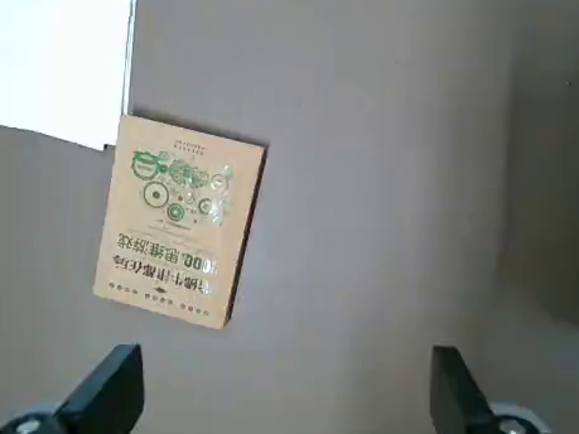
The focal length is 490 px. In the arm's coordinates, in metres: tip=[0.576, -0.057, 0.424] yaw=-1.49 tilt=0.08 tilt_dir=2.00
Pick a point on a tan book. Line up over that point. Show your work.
Tan book: pixel (183, 184)
Spot straight below the gripper: (341, 183)
Offset right in the picture ≈ -0.184 m
Offset up in the picture ≈ -0.001 m
Picture right, in the arm's axes = (cos(yaw), sin(yaw)) = (cos(-1.49), sin(-1.49)) = (0.081, -0.997)
Picture up, in the arm's axes = (-sin(yaw), cos(yaw)) = (0.997, 0.081)
Move = offset right · picture right + offset up · picture up = -0.184 · (0.081, -0.997) + (-0.001) · (0.997, 0.081) = (-0.016, 0.183) m
New position = tip + move = (0.576, -0.057) + (-0.016, 0.183) = (0.560, 0.126) m
Distance to move = √((-0.016)² + 0.183²) = 0.184 m
Lined up to begin with (within 0.02 m)? 0.184 ≥ 0.02, so no
